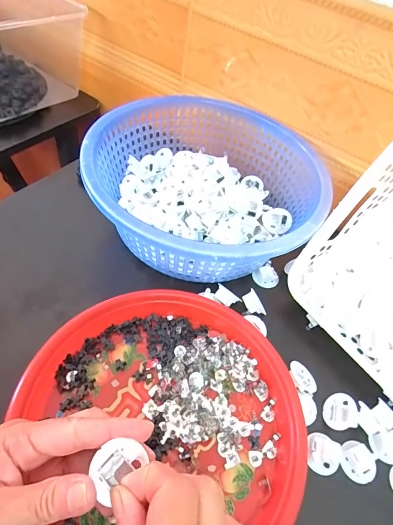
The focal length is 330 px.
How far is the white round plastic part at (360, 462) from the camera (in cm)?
30.1
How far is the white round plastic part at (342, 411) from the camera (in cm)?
32.3
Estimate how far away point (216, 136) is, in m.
0.363
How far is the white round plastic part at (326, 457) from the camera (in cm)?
30.1
